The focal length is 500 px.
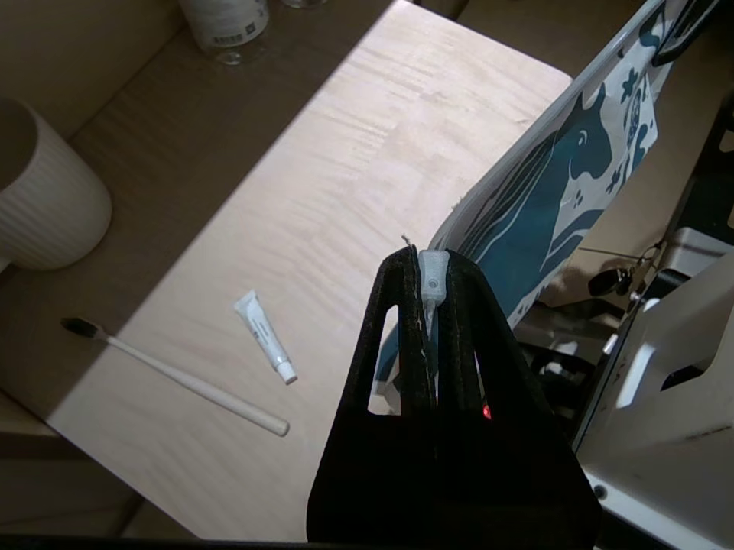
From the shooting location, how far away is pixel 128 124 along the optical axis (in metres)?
0.438

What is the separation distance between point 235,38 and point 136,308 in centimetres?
23.9

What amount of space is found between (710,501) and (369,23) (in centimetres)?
47.2

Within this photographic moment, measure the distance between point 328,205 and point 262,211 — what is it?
0.173 ft

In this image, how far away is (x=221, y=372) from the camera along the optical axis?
0.355 m

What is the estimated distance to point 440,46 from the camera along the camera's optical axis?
460 mm

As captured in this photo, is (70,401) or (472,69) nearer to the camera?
(70,401)

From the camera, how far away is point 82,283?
1.259 feet

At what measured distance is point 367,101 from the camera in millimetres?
439

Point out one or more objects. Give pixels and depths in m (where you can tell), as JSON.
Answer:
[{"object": "white slider", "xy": [432, 276]}, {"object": "small white tube", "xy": [266, 336], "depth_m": 0.354}]

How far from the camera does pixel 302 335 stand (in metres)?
0.364

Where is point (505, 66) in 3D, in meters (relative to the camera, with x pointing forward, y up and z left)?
(0.450, 0.190, -0.126)

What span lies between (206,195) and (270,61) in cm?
14.5

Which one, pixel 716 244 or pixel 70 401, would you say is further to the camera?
pixel 716 244

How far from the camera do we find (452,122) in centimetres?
42.9

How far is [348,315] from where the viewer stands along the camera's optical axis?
36.7 cm

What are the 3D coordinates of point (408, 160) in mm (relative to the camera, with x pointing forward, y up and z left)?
(416, 95, -35)
